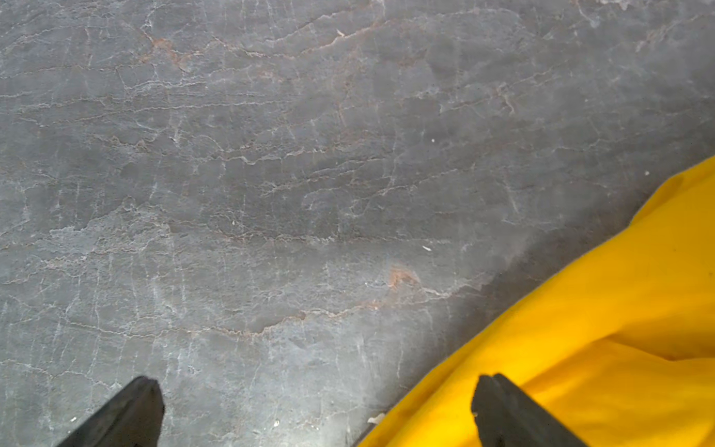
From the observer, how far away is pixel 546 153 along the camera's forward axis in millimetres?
250

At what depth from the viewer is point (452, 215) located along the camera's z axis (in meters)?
0.244

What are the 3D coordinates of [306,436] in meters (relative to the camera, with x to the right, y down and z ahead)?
(-0.034, 0.124, 0.227)

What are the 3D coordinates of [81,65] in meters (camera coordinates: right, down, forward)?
(-0.231, -0.124, 0.255)

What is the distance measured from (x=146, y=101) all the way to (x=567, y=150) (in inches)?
12.30

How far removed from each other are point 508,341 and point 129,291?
249mm

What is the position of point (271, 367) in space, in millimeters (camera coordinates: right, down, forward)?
(-58, 88, 231)

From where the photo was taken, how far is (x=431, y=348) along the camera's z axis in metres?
0.234

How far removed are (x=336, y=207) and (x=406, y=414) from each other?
127mm

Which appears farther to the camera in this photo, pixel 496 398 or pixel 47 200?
pixel 47 200

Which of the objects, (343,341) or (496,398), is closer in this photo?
(496,398)

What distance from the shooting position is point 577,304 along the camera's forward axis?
21.8 cm

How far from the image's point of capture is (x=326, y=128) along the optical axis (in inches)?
9.87

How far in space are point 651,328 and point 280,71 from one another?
0.919 feet

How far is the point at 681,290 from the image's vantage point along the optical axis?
21.8cm

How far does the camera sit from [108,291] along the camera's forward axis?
0.235 meters

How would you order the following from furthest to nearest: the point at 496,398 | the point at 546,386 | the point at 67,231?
the point at 67,231 > the point at 546,386 > the point at 496,398

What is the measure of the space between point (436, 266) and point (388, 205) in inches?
1.94

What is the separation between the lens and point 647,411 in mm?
206

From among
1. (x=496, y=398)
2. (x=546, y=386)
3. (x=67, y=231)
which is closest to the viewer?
(x=496, y=398)

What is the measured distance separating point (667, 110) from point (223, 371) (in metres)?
0.339

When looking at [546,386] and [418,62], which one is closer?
[546,386]

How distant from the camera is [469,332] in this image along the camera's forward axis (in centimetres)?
23.6
